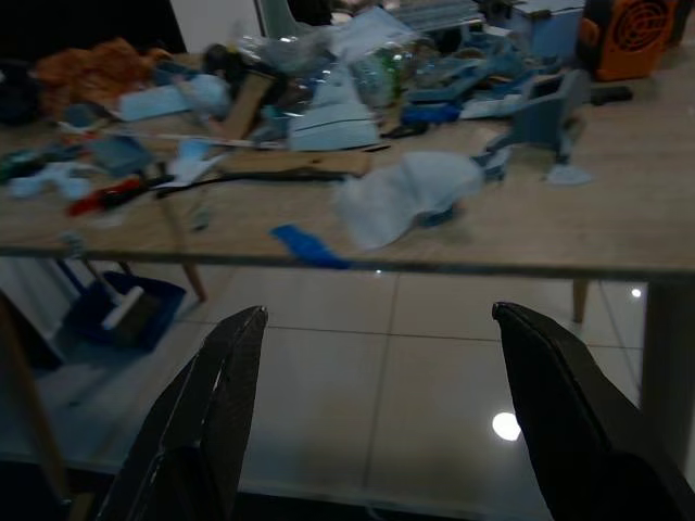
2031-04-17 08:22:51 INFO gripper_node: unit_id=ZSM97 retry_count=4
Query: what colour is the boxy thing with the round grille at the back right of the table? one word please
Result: orange
Query: Could you tell me how far apart point <658, 28> and point <530, 97> really are?
Result: 17.8 cm.
Query: How far is point <382, 33> from the tissue at <408, 191>?
Result: 29.5 cm.
Query: What depth does the camera see the tissue at <408, 191> at?
Result: 30.8 cm.
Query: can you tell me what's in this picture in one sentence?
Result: a blurry view past two dark gripper fingers of a wooden table cluttered with odds and ends, with a shiny tiled floor underneath.
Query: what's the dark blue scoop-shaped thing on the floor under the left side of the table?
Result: a dustpan
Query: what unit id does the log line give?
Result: ZSM97
